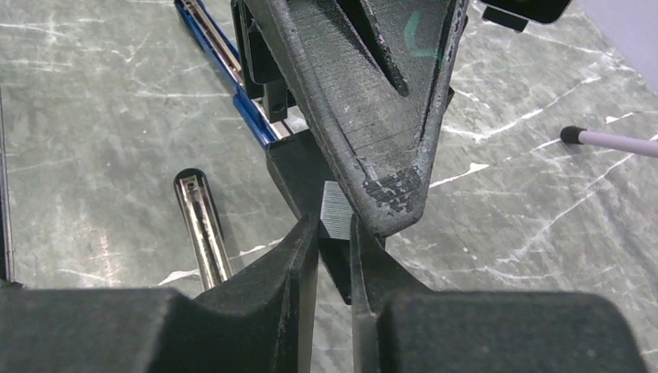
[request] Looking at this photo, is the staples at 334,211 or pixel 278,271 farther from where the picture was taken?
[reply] The staples at 334,211.
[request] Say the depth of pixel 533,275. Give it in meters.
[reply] 0.361 meters.
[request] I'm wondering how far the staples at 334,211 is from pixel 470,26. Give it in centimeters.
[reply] 44.4 centimeters.
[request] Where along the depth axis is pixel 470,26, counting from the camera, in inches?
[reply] 19.5 inches.
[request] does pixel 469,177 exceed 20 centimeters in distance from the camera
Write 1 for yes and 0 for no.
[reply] 1
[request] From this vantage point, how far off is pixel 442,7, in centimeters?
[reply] 11.1 centimeters.
